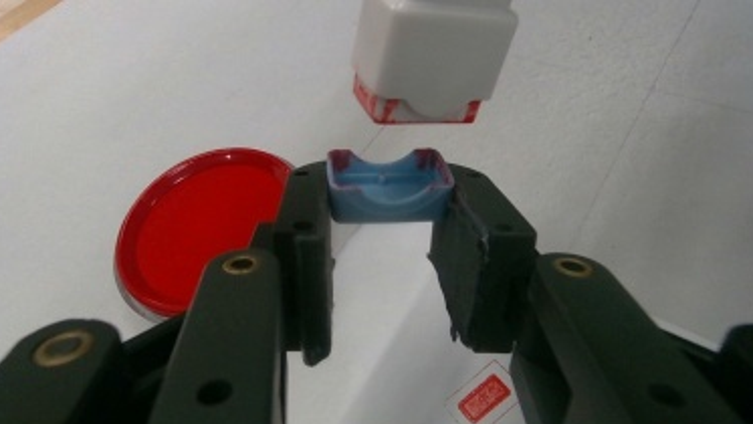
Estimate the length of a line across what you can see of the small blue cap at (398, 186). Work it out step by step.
Physical span ≈ 2.9 cm
Opposite edges: (330, 186), (453, 186)
Span in the image = 453 - 330 = 123 px
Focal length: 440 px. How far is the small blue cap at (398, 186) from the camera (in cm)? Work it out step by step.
Depth = focal length × physical span / span in the image = 440 × 2.9 / 123 = 10.4 cm
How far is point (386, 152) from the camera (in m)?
0.187
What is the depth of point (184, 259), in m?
0.159
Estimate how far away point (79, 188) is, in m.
0.207
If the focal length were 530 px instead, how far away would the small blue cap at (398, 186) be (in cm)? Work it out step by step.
Depth = focal length × physical span / span in the image = 530 × 2.9 / 123 = 12.5 cm
